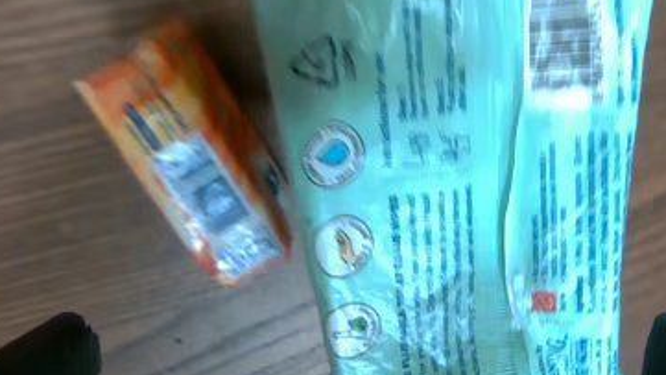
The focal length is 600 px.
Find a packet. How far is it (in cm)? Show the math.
Position in the image: (454, 12)
Endpoints: (298, 199), (631, 157)
Apparent span = √((631 - 298)² + (199 - 157)²) = 336 px
Physical span ≈ 6.6 cm
Depth = focal length · physical span / apparent span = 600 · 6.6 / 336 = 11.8 cm
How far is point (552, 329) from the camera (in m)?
0.131
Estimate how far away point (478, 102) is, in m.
0.115
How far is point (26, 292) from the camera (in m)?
0.222
